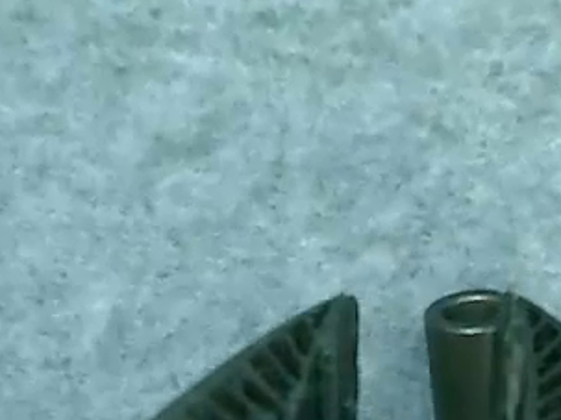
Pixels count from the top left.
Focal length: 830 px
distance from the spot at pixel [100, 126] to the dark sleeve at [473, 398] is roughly 8.4cm
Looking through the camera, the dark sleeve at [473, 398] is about 13.6cm away.
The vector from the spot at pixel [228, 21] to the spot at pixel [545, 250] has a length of 6.8cm.
